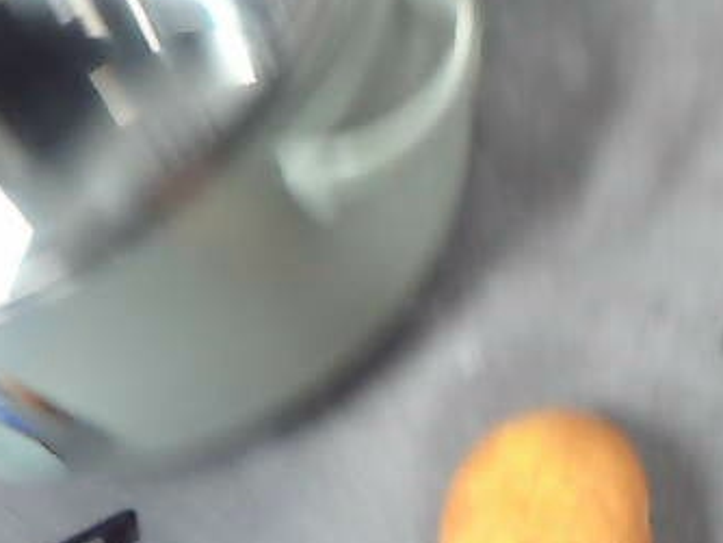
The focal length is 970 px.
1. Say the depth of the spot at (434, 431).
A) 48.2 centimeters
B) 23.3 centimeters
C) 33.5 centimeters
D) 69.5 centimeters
C
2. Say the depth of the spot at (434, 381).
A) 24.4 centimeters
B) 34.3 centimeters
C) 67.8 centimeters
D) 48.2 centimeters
B
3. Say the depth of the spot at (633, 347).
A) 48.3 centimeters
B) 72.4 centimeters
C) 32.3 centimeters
C
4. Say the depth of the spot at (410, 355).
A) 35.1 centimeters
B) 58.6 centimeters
A
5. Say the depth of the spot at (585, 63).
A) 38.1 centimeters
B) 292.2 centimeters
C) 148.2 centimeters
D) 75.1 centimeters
A
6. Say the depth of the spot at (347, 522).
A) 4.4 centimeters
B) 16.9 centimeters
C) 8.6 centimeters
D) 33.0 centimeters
D
